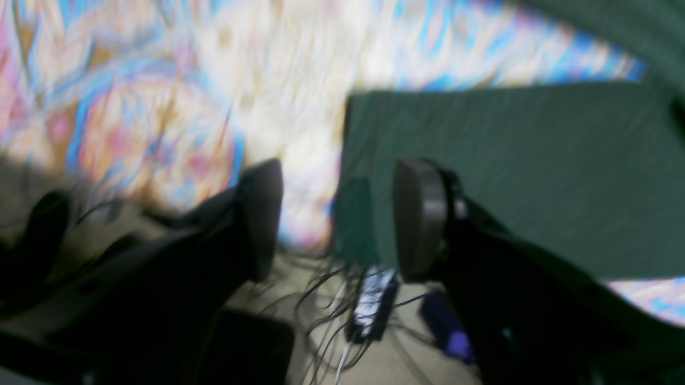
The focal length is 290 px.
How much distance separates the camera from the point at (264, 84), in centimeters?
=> 15.7 cm.
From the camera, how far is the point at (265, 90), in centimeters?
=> 15.7 cm.
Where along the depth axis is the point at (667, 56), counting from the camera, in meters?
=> 0.182 m.
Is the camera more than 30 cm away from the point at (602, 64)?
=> No.
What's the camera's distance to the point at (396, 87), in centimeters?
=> 16.6 cm.
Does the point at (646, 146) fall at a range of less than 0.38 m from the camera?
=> Yes.
